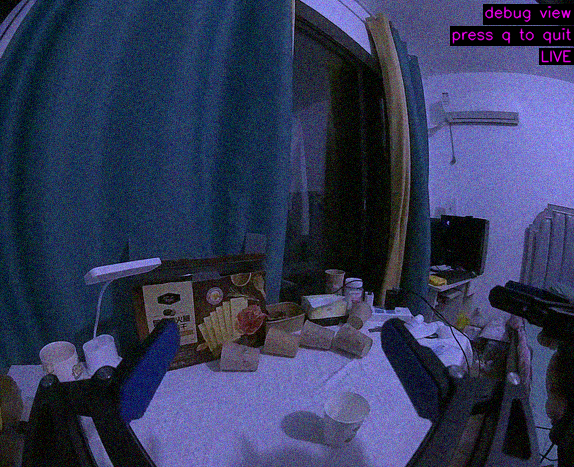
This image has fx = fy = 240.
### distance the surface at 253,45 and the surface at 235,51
2.2 inches

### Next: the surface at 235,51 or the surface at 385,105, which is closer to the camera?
the surface at 235,51

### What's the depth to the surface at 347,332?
22.3 inches

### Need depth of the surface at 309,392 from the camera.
16.4 inches

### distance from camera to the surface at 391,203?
46.5 inches

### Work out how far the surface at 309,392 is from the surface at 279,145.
24.3 inches

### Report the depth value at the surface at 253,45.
22.3 inches

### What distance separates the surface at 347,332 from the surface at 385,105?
52.1 inches

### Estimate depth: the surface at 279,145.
25.2 inches

